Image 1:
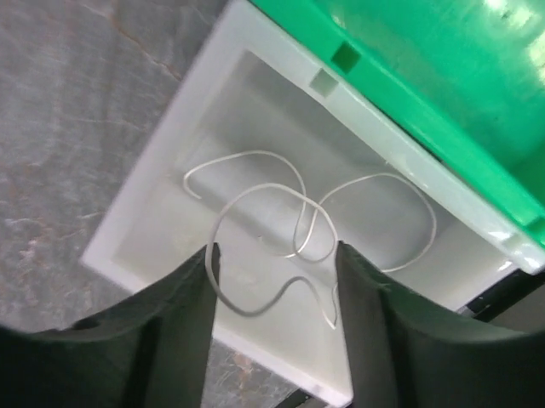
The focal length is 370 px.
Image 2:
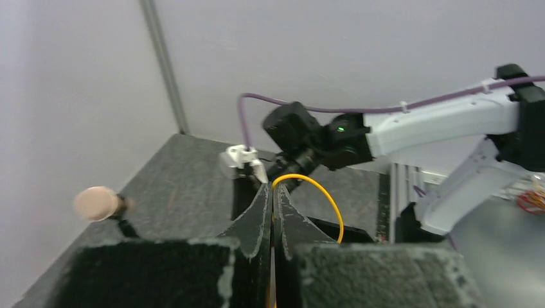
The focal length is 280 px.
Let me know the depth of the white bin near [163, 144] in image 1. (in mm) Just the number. 124
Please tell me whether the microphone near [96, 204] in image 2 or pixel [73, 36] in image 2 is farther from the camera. pixel [73, 36] in image 2
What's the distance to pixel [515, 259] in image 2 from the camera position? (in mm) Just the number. 620
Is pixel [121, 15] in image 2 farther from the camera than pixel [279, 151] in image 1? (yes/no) Yes.
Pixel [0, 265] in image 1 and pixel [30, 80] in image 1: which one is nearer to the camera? pixel [30, 80] in image 1
